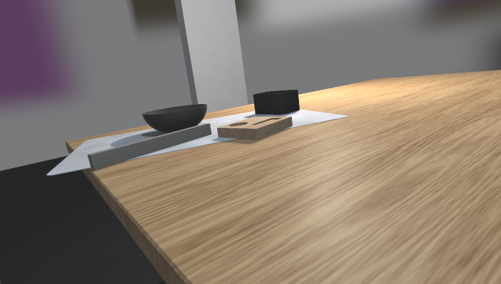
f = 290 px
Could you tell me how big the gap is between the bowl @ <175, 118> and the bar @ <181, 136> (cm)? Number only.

6.3

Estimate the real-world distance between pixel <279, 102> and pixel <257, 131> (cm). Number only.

27.0

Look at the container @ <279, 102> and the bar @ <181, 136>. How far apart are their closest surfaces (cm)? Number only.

22.6

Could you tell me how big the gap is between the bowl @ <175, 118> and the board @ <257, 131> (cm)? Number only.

11.5

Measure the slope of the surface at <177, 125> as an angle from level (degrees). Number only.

49

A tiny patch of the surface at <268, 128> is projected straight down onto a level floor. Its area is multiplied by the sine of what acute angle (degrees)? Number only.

1

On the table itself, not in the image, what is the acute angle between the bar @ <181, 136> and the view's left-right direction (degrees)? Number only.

48

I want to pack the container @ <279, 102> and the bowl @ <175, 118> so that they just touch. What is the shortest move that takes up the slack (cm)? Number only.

14.6

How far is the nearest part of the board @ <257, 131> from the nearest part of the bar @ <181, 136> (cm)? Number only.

4.0

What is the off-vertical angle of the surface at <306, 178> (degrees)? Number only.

90

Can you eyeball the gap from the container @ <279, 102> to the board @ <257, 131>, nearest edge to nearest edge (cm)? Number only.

13.1

